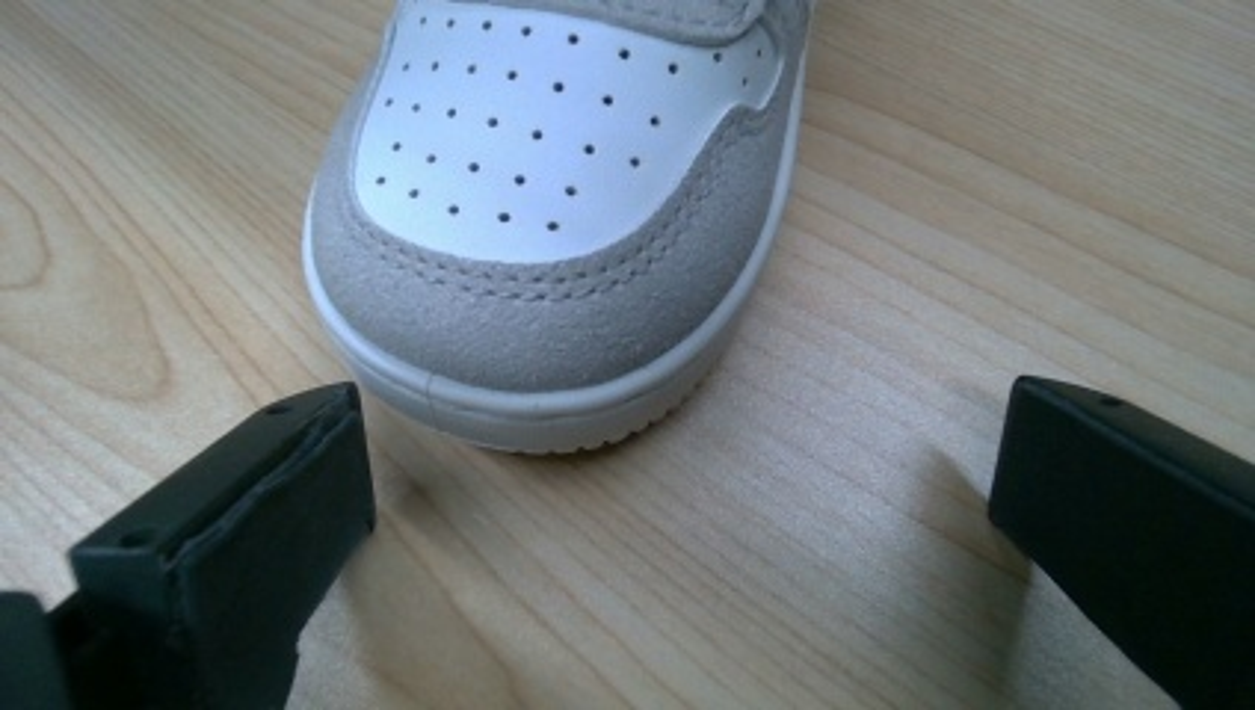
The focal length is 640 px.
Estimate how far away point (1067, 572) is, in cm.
7.6
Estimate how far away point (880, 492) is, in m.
0.105
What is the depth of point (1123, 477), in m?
0.068
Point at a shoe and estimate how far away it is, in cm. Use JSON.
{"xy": [546, 199], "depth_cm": 8.4}
